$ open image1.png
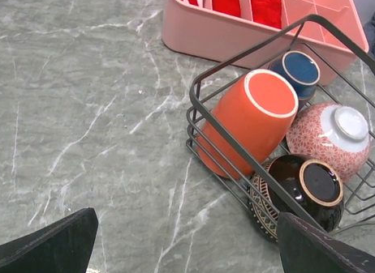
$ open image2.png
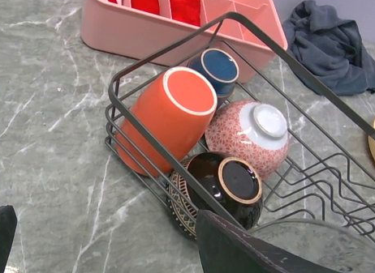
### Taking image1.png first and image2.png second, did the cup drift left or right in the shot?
left

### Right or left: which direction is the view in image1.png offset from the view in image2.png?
left

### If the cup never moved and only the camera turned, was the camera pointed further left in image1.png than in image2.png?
yes

